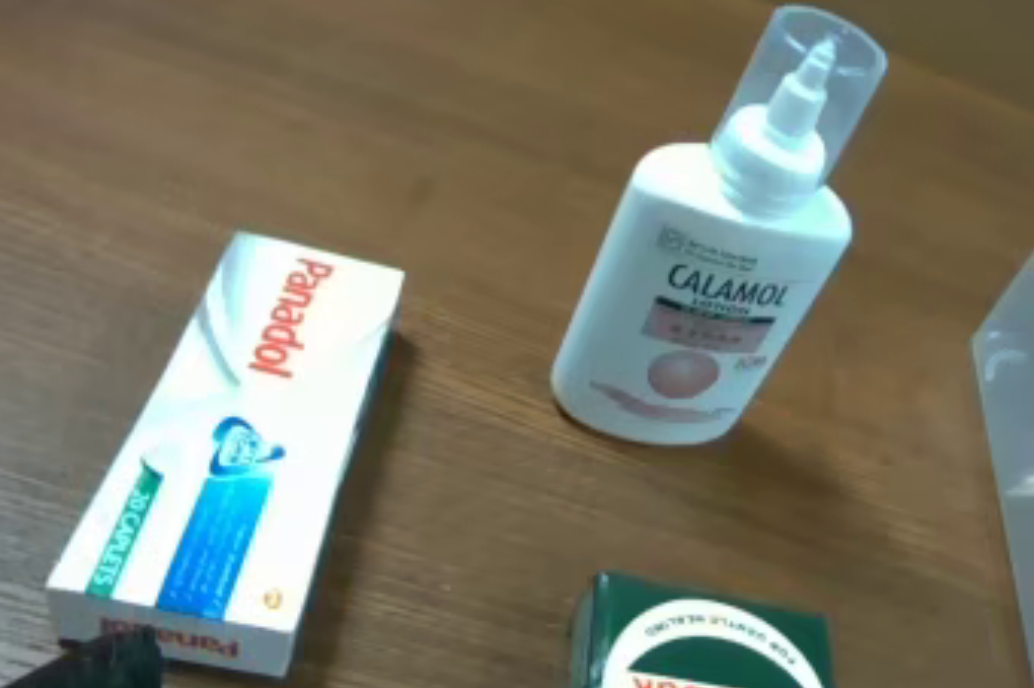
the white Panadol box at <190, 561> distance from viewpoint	0.213 meters
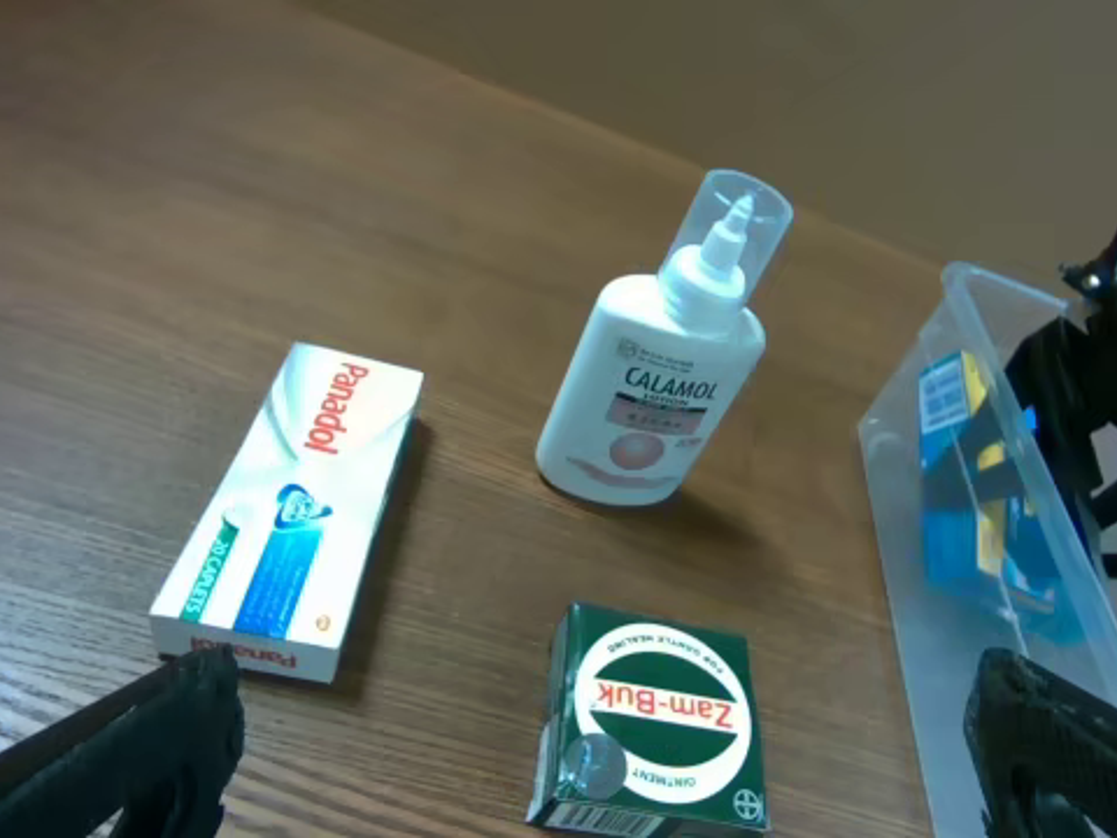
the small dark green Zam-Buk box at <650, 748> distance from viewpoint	0.218 meters
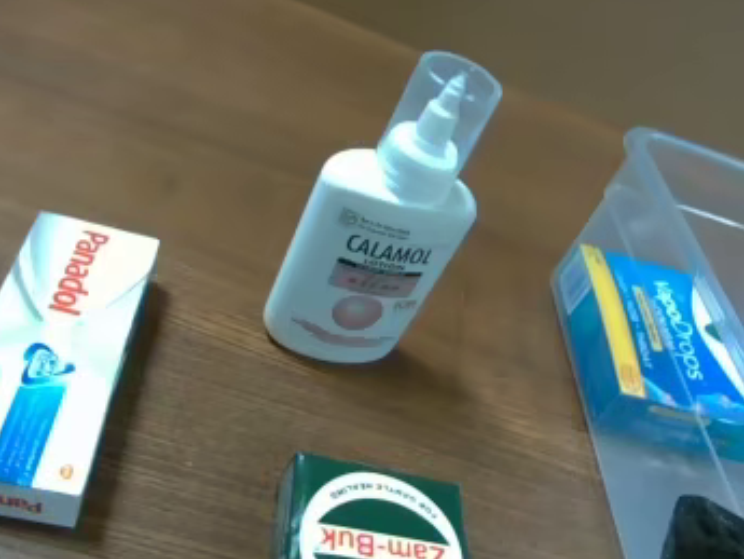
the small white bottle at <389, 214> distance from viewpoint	0.251 meters
